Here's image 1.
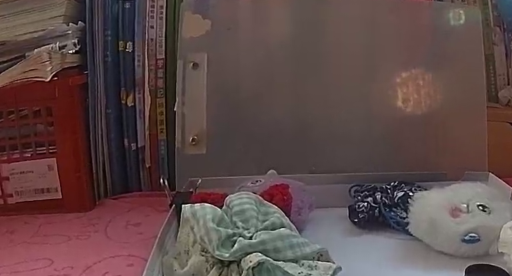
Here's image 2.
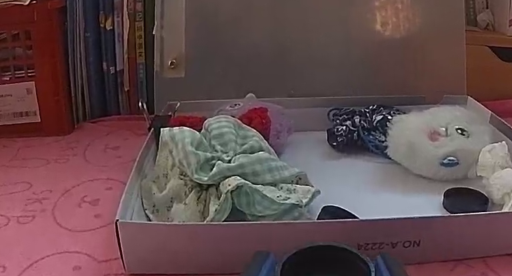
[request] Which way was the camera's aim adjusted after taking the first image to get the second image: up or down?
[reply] down
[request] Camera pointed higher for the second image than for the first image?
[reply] no
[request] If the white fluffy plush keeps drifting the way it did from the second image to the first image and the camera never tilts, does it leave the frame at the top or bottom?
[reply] bottom
